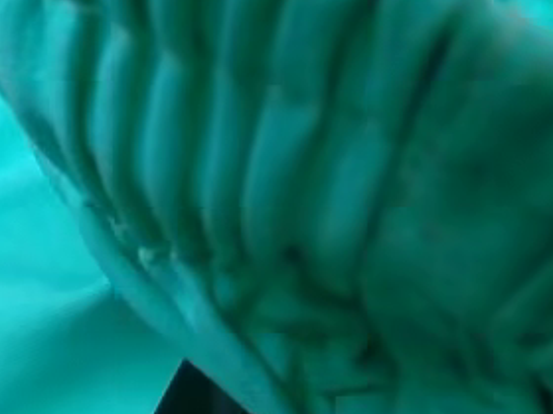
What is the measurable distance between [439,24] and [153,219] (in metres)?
0.028

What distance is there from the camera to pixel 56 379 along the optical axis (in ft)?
0.332

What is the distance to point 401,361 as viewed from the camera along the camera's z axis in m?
0.066

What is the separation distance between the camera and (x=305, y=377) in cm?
6.6

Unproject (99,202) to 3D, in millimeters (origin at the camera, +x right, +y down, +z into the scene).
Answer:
(-16, 0, 68)

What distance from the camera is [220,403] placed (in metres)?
0.070

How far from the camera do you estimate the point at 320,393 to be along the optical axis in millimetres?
66

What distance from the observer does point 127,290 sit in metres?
0.073

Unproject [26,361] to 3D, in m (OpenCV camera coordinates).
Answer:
(-0.033, 0.020, 0.101)

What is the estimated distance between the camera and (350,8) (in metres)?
0.060

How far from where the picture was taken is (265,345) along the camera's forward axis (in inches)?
2.60

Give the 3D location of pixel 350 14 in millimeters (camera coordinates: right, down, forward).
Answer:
(6, -15, 60)

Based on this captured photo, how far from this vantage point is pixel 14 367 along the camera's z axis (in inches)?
3.98
